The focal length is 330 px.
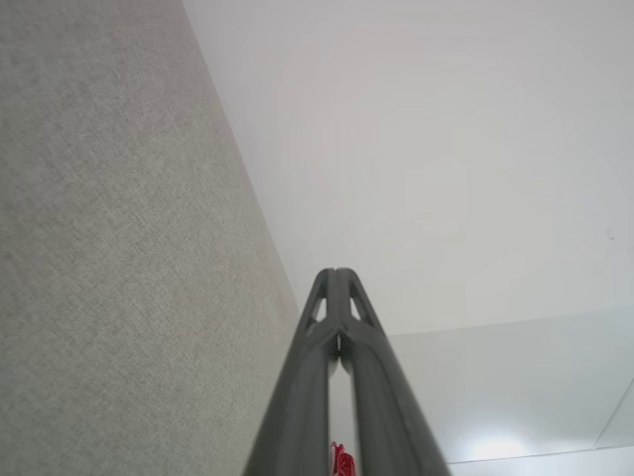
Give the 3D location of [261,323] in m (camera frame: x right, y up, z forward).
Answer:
(-0.061, -0.093, 0.362)

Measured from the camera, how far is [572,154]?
49.2 centimetres

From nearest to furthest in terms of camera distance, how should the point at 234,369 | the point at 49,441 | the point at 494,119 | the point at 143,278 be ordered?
the point at 49,441 → the point at 143,278 → the point at 234,369 → the point at 494,119

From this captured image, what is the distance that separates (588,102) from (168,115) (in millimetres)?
553

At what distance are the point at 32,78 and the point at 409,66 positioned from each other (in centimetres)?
45.2

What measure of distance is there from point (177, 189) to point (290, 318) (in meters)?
0.281

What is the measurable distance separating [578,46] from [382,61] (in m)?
0.265

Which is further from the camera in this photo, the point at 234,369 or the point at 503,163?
the point at 503,163

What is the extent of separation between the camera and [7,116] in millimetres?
140

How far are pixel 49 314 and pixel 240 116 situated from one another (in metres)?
0.459

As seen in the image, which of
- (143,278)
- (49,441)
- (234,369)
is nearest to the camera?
(49,441)

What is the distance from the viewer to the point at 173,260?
23.3 cm

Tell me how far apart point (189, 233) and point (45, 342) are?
121mm

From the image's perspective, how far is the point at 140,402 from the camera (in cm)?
19.2

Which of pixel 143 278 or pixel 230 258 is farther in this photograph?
pixel 230 258

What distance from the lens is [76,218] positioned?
16.7 cm

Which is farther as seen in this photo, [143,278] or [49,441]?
[143,278]

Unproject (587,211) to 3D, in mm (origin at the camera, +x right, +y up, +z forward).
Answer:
(487, 47, 548)

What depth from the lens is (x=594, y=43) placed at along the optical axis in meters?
0.389

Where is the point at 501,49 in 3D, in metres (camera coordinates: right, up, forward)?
(0.255, 0.263, 0.423)

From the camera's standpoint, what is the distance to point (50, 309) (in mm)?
151

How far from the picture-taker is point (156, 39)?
0.841 feet

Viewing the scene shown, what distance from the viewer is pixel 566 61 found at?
409 mm
